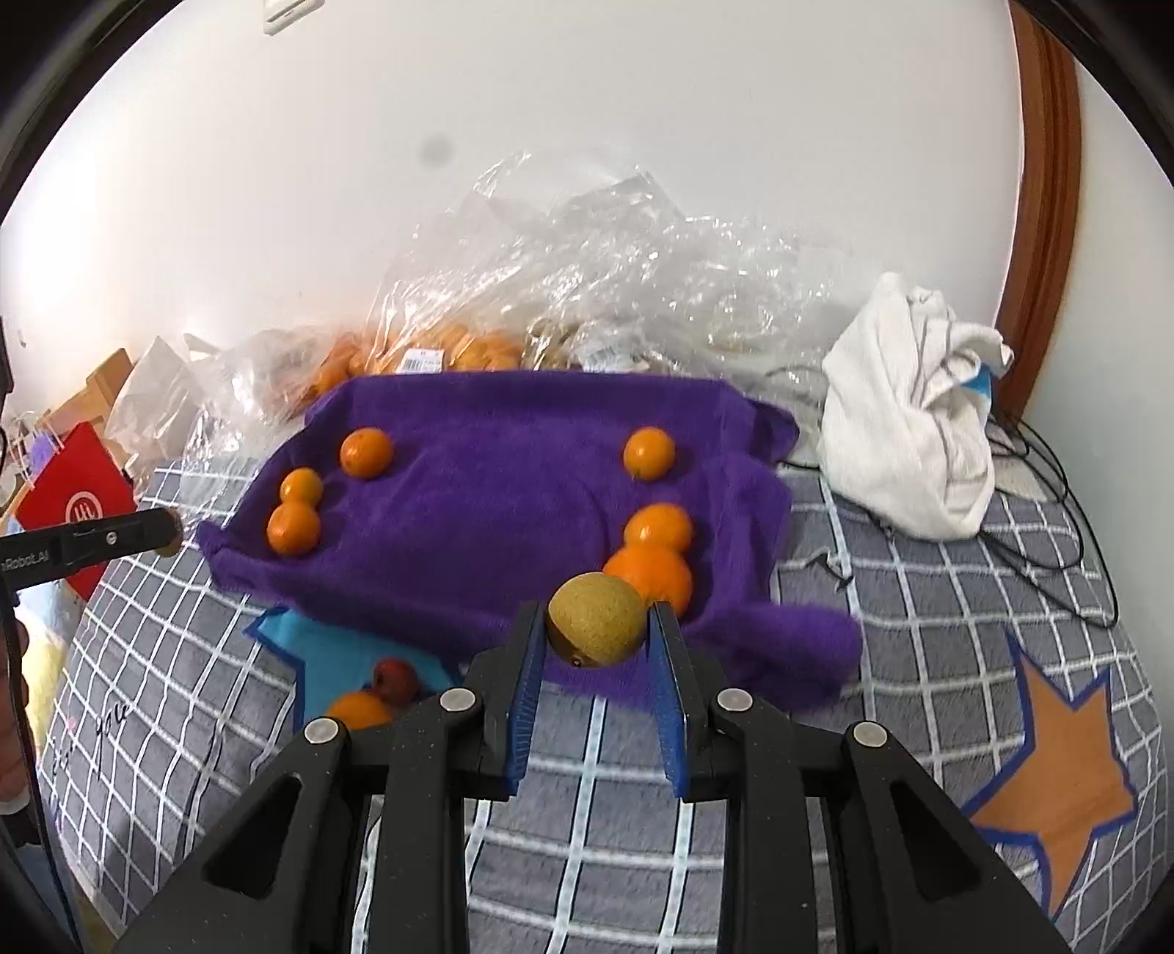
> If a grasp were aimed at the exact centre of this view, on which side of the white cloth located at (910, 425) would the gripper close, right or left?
left
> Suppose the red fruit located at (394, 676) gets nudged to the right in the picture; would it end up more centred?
yes
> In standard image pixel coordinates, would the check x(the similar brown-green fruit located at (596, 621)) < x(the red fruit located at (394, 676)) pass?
no
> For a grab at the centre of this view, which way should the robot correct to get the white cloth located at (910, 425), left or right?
right
